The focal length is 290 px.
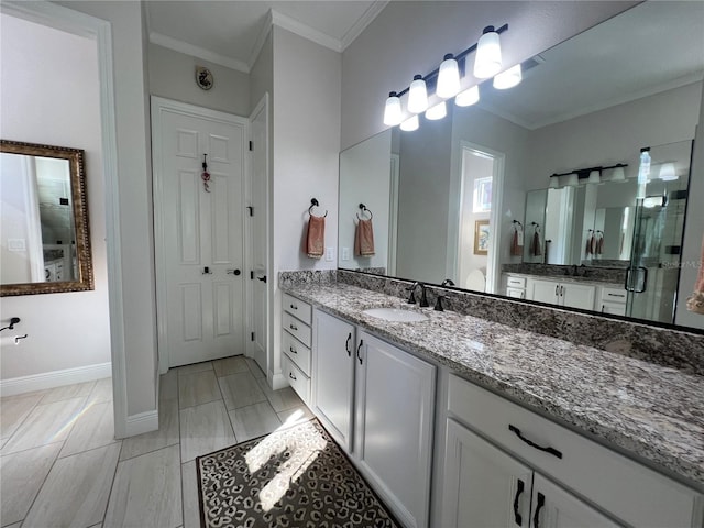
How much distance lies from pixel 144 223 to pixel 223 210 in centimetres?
110

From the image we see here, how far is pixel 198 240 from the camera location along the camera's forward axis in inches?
107

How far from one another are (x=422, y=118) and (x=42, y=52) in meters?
2.80

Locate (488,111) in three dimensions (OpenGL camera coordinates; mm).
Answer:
(694, 772, -1470)

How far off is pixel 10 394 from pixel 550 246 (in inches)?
145

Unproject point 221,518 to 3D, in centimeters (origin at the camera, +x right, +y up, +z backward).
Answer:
(-58, -113, -128)

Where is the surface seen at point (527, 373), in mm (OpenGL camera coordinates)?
(498, -311, -824)

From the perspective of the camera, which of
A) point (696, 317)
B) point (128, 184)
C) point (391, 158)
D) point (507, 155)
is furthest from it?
point (391, 158)

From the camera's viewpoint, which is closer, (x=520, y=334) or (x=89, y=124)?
(x=520, y=334)

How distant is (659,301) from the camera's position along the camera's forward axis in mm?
955

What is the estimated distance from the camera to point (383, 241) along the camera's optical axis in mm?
2182

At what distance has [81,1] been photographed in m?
1.51

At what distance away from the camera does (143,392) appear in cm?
181

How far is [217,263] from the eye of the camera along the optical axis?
2814mm

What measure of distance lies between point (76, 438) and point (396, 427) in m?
1.98

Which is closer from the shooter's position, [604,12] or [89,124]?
[604,12]

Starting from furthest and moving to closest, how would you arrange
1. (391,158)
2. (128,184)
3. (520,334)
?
(391,158)
(128,184)
(520,334)

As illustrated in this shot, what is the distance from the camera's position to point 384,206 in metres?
2.17

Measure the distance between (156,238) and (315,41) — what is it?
2088 millimetres

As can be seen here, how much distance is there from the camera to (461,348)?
1.02m

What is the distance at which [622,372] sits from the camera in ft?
2.80

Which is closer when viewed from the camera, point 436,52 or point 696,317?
point 696,317

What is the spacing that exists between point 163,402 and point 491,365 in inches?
92.5
